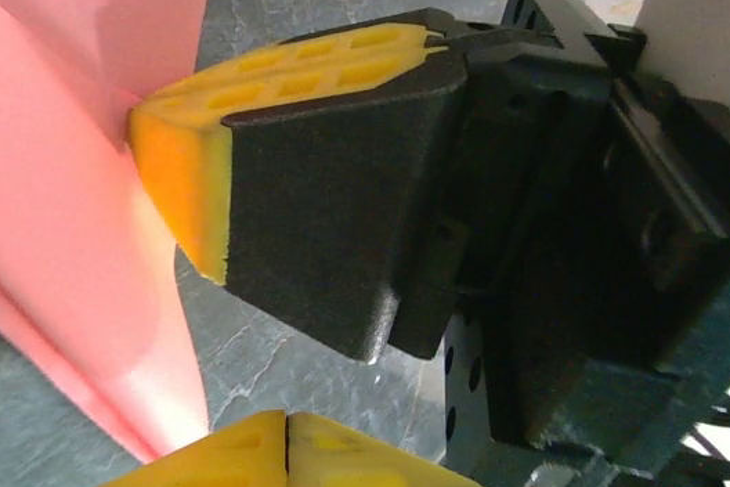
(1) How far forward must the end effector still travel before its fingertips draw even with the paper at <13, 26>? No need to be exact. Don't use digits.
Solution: Three centimetres
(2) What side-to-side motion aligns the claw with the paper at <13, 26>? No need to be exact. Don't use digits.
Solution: Five centimetres left
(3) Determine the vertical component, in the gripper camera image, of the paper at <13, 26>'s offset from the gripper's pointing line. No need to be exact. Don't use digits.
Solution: Six centimetres up
